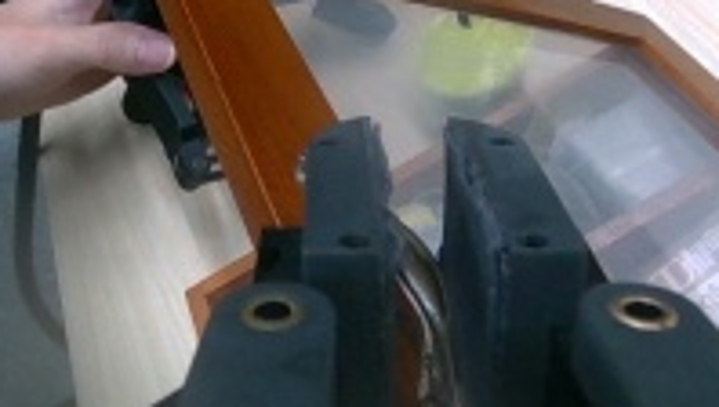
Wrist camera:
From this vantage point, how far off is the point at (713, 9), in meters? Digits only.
0.354
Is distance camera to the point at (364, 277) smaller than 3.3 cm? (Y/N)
N
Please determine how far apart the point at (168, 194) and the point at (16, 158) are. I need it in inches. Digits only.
51.4
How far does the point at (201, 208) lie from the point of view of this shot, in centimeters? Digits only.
39.1
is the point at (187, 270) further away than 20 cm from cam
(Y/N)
Y
